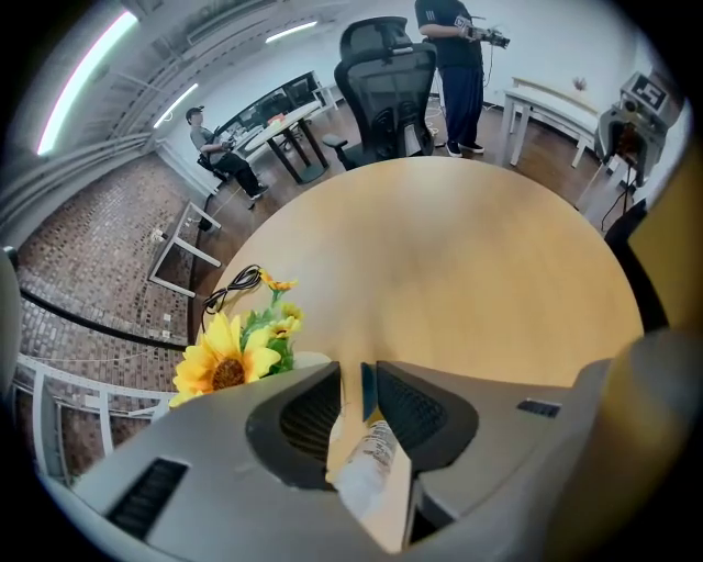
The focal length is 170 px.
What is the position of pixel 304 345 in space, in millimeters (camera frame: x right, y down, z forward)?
(-77, 105, 237)

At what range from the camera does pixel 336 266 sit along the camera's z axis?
278 mm

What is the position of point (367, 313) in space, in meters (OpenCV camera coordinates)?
(0.017, 0.052, 0.228)

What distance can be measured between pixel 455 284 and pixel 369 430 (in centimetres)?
21.9

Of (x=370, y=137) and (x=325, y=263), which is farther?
(x=370, y=137)

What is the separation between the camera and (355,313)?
23.4 centimetres

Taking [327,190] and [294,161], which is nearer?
[327,190]

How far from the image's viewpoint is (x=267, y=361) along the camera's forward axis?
0.09m

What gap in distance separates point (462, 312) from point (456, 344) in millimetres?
41

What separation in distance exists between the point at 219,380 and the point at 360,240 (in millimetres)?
262

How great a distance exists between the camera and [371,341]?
8.29 inches

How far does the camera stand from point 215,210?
3.01 meters

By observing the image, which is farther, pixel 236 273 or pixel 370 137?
pixel 370 137

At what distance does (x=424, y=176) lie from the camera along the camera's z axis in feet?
0.98

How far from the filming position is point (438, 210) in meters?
0.26

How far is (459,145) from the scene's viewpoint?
4.349 ft

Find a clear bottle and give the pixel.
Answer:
(374, 467)

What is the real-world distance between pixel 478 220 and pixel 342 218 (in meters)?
0.25
